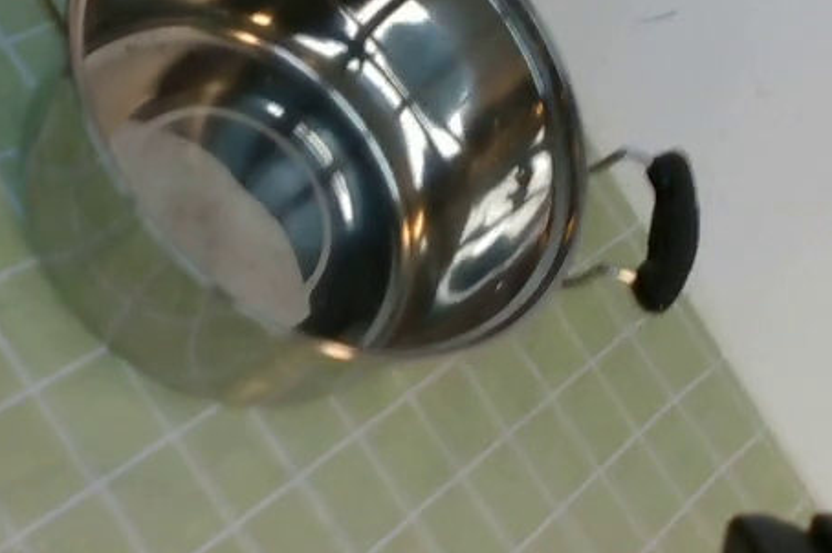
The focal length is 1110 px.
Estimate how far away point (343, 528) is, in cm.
51.9
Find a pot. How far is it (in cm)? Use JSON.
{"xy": [308, 169], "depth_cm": 56.2}
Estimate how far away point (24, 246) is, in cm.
47.9
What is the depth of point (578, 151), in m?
0.491
